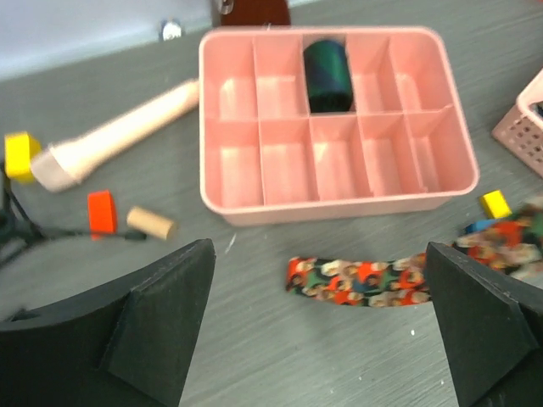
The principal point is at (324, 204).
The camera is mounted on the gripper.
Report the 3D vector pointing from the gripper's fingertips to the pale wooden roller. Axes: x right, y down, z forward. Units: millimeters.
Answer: (-205, 1, 270)
